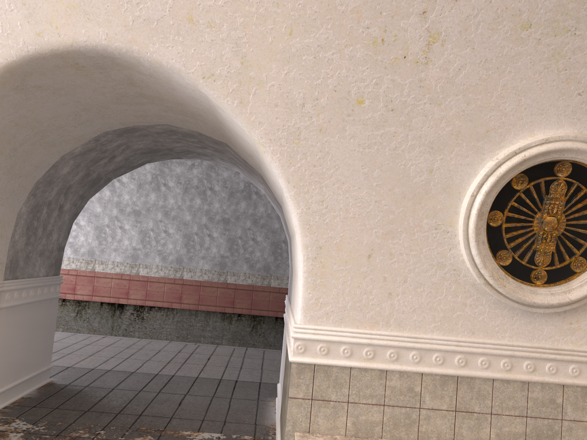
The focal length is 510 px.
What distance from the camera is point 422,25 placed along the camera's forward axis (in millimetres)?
2950

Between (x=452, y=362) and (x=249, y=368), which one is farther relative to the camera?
(x=249, y=368)

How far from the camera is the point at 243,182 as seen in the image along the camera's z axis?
432 inches

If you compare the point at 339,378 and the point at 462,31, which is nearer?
the point at 462,31

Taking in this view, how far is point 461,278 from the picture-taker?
3545 millimetres

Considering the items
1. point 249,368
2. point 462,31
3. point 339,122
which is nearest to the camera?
point 462,31

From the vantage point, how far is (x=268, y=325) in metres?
11.7

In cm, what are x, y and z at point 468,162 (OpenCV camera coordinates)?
(116, -38, 337)

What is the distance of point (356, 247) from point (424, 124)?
935mm

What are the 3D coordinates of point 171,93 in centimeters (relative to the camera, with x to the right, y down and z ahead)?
(-90, -94, 375)

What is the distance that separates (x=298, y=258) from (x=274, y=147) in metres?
0.79

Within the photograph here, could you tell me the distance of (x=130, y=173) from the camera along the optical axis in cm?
1092

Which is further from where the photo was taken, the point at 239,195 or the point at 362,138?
the point at 239,195

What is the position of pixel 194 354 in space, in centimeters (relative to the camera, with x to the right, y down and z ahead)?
(-159, 215, 813)

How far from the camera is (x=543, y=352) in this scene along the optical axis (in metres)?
3.55

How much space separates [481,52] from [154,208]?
30.7 ft

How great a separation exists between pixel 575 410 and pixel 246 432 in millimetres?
2804

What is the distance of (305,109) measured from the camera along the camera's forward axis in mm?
3236

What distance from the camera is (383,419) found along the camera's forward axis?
3.50 meters

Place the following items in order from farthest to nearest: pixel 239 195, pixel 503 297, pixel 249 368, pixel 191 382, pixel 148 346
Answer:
pixel 239 195 > pixel 148 346 > pixel 249 368 > pixel 191 382 > pixel 503 297

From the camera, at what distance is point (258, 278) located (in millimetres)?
11645

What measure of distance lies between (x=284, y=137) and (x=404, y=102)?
2.61ft

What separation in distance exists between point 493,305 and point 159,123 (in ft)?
11.0
